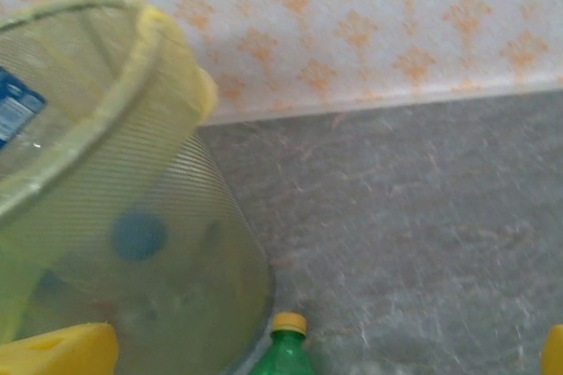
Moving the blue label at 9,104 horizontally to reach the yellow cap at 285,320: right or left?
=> right
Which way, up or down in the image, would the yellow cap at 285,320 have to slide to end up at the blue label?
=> up
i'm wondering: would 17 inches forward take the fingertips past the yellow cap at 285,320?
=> Yes.
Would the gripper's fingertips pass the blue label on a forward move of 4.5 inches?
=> No.
